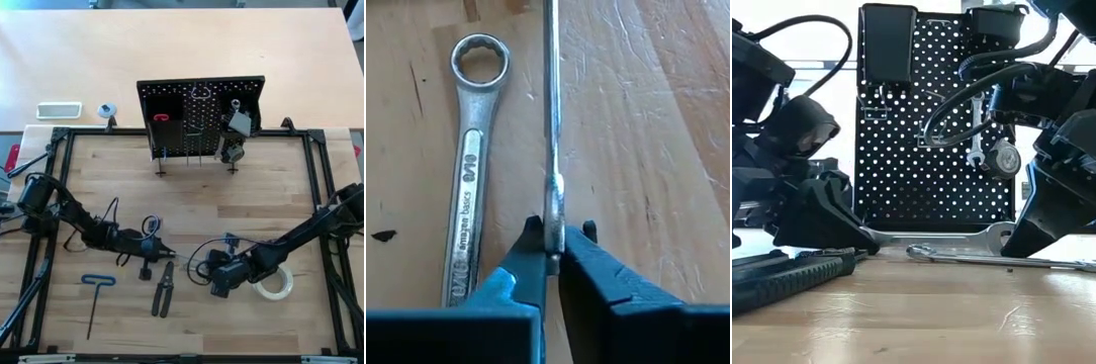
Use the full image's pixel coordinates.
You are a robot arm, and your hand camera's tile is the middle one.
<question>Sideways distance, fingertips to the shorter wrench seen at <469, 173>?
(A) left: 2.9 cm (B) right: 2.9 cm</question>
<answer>A</answer>
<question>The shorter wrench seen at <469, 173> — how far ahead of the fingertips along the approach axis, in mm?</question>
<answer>13 mm</answer>
